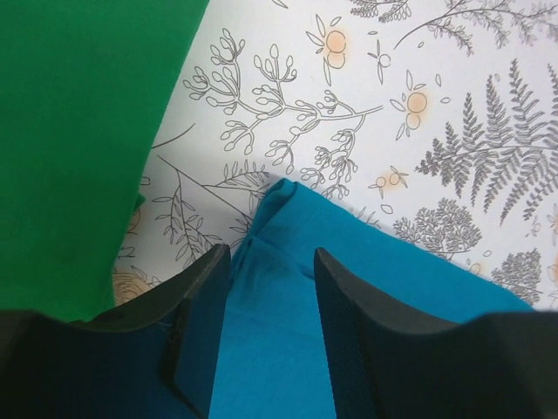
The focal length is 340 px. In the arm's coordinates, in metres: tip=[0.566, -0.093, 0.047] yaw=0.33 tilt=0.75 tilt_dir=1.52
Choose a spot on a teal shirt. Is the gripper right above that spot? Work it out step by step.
Teal shirt: at (392, 262)
Going straight down, the gripper lands at: (254, 240)
Gap right in the picture: about 0.078 m
Gap up in the picture: about -0.018 m
Picture right, in the arm's axes = (cos(yaw), sin(yaw)) = (cos(0.33), sin(0.33)) = (0.946, 0.324)
Picture up, in the arm's axes = (-sin(yaw), cos(yaw)) = (-0.324, 0.946)
Move = gap right * picture right + gap up * picture up = 0.078 * (0.946, 0.324) + (-0.018) * (-0.324, 0.946) = (0.080, 0.008) m
New position = tip + move = (0.566, -0.093) + (0.080, 0.008) = (0.646, -0.085) m
Distance to move = sqrt(0.080^2 + 0.008^2) = 0.080 m
Lined up (within 0.02 m)? 0.080 >= 0.02, so no
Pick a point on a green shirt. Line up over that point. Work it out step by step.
Green shirt: at (78, 131)
Going straight down, the gripper lands at: (254, 240)
Gap right in the picture: about -0.071 m
Gap up in the picture: about 0.052 m
Picture right, in the arm's axes = (cos(yaw), sin(yaw)) = (cos(0.33), sin(0.33)) = (0.946, 0.324)
Picture up, in the arm's axes = (-sin(yaw), cos(yaw)) = (-0.324, 0.946)
Move = gap right * picture right + gap up * picture up = -0.071 * (0.946, 0.324) + 0.052 * (-0.324, 0.946) = (-0.084, 0.026) m
New position = tip + move = (0.566, -0.093) + (-0.084, 0.026) = (0.482, -0.067) m
Distance to move = sqrt((-0.084)^2 + 0.026^2) = 0.088 m
Already lined up (within 0.02 m)? 0.088 >= 0.02, so no
